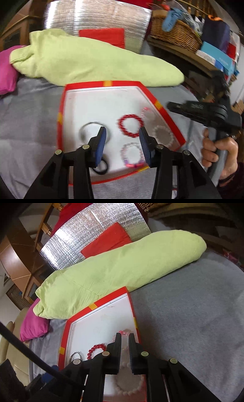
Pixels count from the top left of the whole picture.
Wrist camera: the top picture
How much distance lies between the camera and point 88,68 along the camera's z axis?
0.930 ft

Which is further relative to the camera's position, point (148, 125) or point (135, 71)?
point (135, 71)

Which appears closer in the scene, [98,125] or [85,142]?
[85,142]

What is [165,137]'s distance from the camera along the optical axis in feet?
0.678

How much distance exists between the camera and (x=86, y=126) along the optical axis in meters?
0.195

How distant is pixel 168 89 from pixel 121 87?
10.37 inches

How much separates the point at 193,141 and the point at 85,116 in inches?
12.99

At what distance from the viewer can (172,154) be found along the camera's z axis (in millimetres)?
63

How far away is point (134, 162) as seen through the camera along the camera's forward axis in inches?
6.19

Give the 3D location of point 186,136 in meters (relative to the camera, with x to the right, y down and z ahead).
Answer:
(0.202, 0.096, 0.228)

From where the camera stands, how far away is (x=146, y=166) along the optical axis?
13.1 centimetres

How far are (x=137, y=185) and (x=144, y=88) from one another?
0.951 feet

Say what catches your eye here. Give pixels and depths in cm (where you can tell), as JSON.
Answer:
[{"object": "pale pearl bracelet", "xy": [164, 136]}, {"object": "grey bedcover", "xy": [30, 122]}, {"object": "silver bangle", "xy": [90, 131]}, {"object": "green pillow", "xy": [91, 61], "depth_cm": 27.7}, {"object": "clear pinkish bracelet", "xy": [132, 155]}, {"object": "red-rimmed white tray", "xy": [167, 116], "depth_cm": 23.7}]

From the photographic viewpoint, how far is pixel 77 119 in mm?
203

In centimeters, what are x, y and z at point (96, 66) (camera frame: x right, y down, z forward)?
(-8.6, -13.1, 29.1)

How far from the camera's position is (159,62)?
0.409m

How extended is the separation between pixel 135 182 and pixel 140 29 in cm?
104.4

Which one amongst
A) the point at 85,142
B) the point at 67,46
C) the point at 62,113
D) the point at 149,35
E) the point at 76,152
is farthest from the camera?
the point at 149,35
